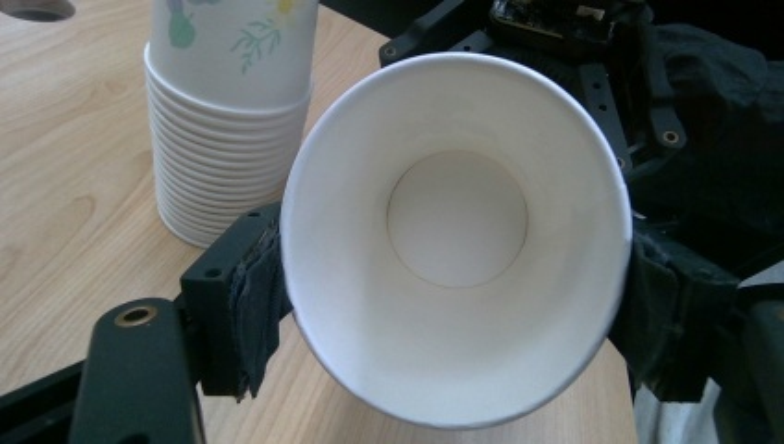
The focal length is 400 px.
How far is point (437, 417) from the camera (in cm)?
8.0
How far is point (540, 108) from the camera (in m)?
0.084
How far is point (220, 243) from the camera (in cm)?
7.8
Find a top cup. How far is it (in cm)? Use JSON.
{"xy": [230, 47], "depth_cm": 14.8}
